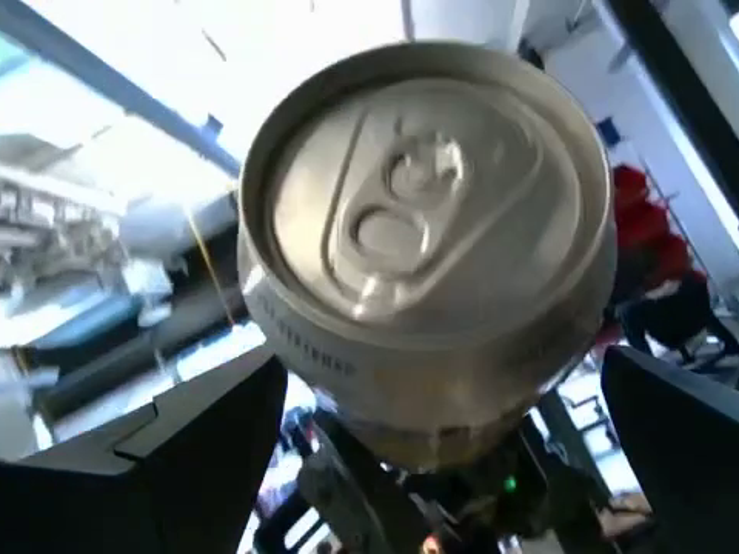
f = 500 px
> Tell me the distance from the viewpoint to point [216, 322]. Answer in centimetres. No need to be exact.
Its depth is about 435 centimetres.
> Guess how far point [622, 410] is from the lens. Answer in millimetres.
It's about 94 millimetres away.
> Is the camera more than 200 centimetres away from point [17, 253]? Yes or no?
yes
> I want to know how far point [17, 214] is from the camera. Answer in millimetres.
Depth: 3183 millimetres.
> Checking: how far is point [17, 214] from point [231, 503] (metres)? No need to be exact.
Estimated: 3.78 metres.
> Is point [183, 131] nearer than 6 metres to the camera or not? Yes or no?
yes
